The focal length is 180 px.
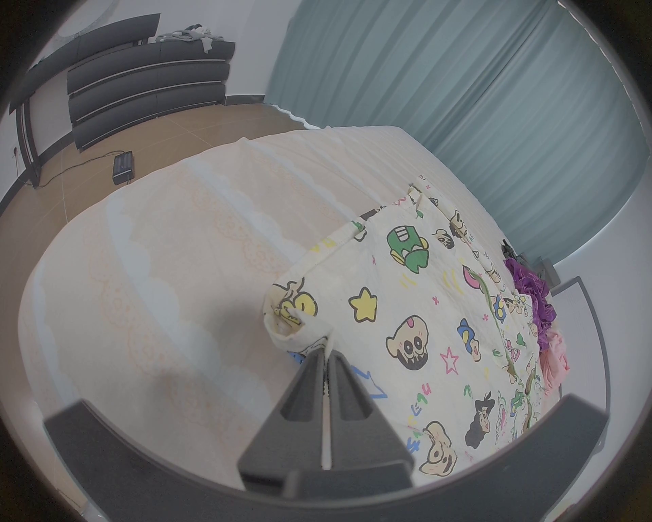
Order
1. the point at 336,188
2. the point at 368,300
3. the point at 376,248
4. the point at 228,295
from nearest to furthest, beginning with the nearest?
the point at 228,295
the point at 368,300
the point at 376,248
the point at 336,188

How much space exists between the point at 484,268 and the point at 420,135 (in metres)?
1.325

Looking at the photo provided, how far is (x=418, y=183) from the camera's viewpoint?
28.1 centimetres

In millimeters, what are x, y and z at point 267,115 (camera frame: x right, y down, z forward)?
(-516, -1293, 1248)

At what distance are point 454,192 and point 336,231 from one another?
0.625 m

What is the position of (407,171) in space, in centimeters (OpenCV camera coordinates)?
(18.7, -20.2, 35.1)

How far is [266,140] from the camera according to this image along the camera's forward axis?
0.186 m

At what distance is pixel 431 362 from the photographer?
111 mm

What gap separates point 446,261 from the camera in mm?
150

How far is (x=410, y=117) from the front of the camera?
1.002 meters

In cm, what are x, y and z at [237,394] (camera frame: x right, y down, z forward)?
(-3.8, 5.8, 6.0)

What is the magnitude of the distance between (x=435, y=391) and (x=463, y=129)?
155.4 centimetres

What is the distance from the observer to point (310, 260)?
0.115 m

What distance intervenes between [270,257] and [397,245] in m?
0.109

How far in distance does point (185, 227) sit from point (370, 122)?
1612mm

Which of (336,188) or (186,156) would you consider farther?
(186,156)

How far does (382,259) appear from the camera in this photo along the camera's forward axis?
5.40 inches

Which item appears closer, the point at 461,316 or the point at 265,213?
the point at 265,213

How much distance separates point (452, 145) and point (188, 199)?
5.141ft

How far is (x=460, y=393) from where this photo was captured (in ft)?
0.334

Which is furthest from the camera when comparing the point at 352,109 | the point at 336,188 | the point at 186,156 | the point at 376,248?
the point at 352,109

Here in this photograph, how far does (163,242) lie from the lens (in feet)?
0.258

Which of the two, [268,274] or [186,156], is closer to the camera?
[268,274]
